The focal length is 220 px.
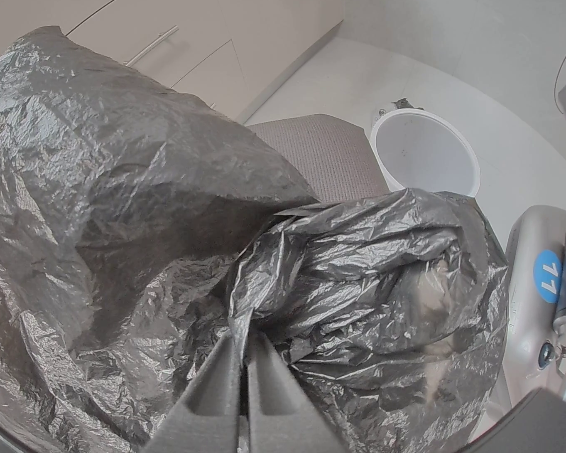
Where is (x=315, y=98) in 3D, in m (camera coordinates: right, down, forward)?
(0.146, -0.511, 0.794)

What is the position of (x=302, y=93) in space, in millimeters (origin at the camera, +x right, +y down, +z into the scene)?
(98, -545, 810)

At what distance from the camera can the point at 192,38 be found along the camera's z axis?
0.356 metres

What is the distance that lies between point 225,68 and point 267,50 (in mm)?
201

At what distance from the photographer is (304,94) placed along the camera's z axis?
80.8cm

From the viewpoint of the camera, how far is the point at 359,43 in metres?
0.896

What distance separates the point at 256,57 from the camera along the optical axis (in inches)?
22.22

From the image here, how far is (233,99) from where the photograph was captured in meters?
0.596

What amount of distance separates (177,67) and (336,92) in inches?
25.74

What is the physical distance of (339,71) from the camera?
850 millimetres

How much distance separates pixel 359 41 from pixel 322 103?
0.545m

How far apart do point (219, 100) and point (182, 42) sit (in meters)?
0.212

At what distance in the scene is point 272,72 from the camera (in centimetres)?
67.7

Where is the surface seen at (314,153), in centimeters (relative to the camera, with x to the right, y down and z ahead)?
(2.7, -5.8, 16.9)

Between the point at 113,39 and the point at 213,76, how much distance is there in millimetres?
286

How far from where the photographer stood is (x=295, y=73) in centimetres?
86.7

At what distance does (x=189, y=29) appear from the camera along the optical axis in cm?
33.7

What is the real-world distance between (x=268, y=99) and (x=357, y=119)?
36.5cm
